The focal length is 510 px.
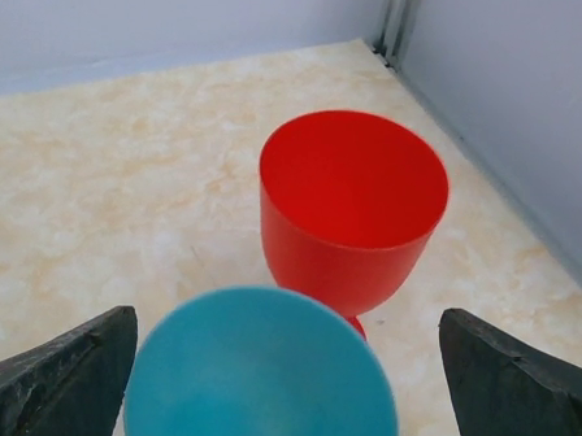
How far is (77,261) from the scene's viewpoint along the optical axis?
372mm

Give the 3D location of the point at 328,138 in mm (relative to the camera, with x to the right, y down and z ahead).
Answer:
(18, -39, 251)

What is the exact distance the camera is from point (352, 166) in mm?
260

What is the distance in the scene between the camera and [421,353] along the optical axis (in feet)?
1.137

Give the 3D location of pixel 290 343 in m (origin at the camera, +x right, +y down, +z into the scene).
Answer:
(0.000, 0.044, 0.177)

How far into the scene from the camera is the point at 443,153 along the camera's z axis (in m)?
0.489

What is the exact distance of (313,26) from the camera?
0.600 meters

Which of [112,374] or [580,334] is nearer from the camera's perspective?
[112,374]

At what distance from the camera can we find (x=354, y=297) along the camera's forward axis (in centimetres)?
22.3

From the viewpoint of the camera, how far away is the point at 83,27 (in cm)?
50.1

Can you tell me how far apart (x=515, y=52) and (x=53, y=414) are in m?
0.509

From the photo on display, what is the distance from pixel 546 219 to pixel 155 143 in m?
0.379

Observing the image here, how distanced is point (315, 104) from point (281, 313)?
37.7cm

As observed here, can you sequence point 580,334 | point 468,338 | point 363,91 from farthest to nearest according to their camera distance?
point 363,91 > point 580,334 > point 468,338

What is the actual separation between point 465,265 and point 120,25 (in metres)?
0.397

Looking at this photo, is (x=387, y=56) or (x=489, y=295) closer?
(x=489, y=295)

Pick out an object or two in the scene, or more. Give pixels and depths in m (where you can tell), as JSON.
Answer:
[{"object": "red plastic goblet", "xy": [354, 217], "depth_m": 0.277}, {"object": "stemmed wine glass", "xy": [263, 435]}]

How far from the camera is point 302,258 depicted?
0.209 meters
